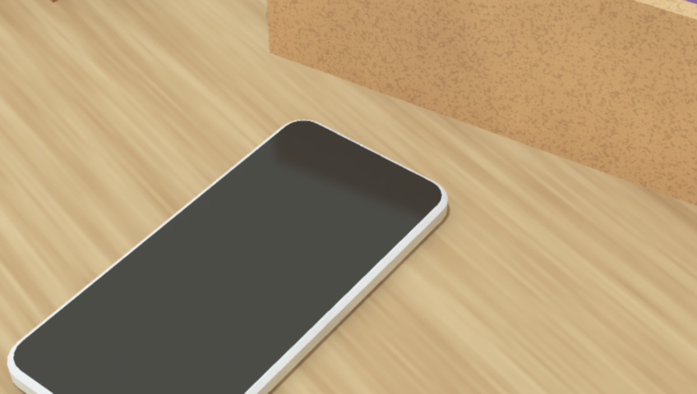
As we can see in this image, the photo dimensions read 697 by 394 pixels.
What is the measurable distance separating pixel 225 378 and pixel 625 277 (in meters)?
0.138

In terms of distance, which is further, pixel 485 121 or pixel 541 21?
pixel 485 121

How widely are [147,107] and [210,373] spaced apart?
0.139 meters

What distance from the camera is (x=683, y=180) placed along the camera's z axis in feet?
1.458

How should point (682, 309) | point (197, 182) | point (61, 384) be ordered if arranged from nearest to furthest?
point (61, 384), point (682, 309), point (197, 182)

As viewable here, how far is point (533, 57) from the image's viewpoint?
17.48 inches

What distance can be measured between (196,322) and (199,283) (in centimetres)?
1.6

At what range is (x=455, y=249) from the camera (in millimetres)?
433

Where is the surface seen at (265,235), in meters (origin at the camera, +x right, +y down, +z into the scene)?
(-0.028, 0.013, 0.426)

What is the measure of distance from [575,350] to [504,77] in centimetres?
10.7

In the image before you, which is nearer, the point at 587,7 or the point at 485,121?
the point at 587,7

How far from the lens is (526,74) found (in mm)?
450

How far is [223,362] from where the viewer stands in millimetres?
387

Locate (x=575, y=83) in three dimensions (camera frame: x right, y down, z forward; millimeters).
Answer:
(79, -39, 442)

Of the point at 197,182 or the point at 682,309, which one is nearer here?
the point at 682,309

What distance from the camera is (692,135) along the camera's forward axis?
1.412 ft

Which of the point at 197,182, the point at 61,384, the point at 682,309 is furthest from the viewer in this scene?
the point at 197,182

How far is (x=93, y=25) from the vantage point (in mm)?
523

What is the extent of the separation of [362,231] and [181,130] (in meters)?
0.091

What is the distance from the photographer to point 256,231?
427mm

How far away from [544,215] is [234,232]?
108 mm

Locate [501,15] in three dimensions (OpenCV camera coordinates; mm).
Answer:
(53, -63, 439)

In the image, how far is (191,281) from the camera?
0.411m
